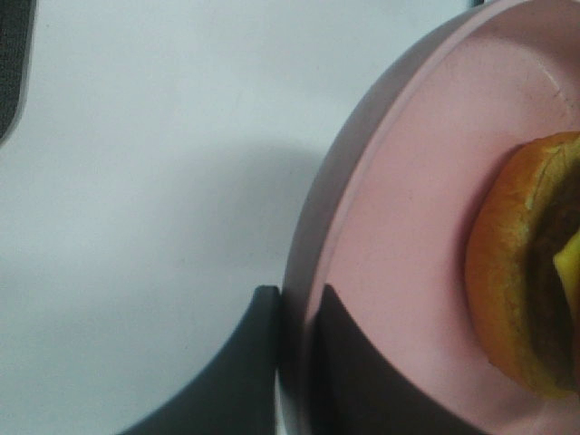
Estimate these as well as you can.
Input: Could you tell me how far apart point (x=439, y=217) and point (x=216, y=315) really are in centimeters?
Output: 18.1
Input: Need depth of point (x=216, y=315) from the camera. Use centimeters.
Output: 29.8
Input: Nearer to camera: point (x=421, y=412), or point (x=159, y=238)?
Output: point (x=421, y=412)
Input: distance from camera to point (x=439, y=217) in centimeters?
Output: 16.7
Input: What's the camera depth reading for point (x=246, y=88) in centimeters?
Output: 29.3
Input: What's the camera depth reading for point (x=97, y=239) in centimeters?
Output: 24.4
